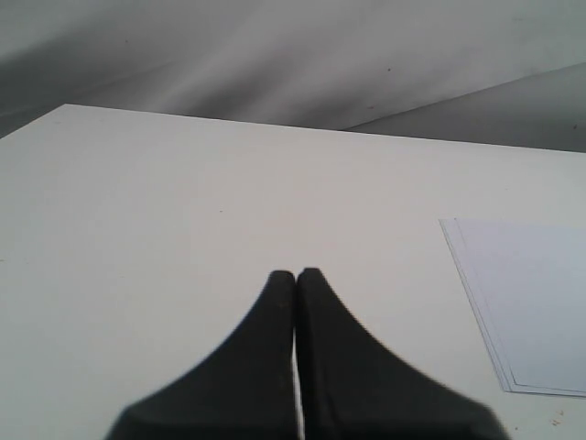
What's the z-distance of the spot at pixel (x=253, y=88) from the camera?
793 mm
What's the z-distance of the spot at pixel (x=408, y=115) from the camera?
795 mm
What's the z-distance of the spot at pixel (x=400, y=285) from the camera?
401 mm
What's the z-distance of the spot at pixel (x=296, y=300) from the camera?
98 mm
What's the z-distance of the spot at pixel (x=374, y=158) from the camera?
626 mm
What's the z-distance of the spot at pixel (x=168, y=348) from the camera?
335 mm
